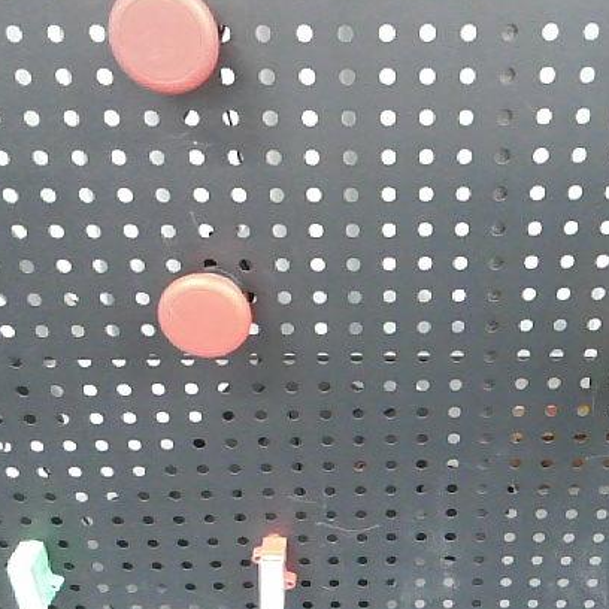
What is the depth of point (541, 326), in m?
0.339
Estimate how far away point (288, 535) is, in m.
0.393
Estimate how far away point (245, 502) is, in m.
0.383
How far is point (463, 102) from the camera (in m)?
0.296
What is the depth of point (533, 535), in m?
0.394
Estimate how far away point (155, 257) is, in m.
0.321
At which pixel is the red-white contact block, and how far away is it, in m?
(275, 578), 0.383 m
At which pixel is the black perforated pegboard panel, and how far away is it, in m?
(281, 344), 0.342 m
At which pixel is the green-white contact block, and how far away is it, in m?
(32, 578), 0.381 m
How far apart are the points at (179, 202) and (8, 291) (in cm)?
9.2
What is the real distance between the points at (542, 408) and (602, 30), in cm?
17.1
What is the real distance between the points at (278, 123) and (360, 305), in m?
0.087
